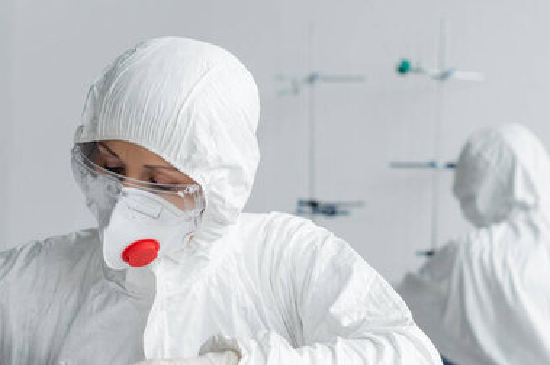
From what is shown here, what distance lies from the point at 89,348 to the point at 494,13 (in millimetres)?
2849

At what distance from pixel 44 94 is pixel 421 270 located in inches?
57.7

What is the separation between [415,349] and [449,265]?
5.57 ft

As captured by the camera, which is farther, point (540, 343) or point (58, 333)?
point (540, 343)

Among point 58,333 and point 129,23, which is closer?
point 58,333

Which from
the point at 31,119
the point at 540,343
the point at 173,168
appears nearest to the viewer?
the point at 173,168

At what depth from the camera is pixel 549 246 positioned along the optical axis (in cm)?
288

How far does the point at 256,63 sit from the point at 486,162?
52.4 inches

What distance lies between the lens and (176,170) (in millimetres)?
1533

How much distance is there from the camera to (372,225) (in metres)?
4.11

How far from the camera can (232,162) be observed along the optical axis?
1.55 m

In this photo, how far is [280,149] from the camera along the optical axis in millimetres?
4151

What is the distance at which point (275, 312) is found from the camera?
1625mm

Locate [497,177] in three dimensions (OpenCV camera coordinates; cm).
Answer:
(67, -2, 313)

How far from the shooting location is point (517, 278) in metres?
2.85

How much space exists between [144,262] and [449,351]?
174cm

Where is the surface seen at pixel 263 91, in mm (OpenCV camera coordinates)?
(-47, -365, 4178)

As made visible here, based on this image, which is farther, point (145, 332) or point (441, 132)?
point (441, 132)

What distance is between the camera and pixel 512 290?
2.85 meters

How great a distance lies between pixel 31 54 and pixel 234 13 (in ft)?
3.01

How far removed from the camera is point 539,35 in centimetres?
402

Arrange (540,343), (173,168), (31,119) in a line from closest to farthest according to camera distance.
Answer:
(173,168) → (540,343) → (31,119)

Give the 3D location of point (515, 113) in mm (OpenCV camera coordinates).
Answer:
(933, -267, 4009)
